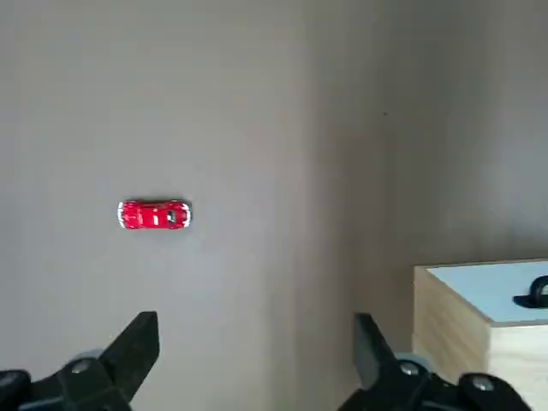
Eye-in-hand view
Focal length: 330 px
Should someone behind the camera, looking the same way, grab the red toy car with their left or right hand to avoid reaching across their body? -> left
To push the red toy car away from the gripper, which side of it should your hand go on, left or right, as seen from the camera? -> right
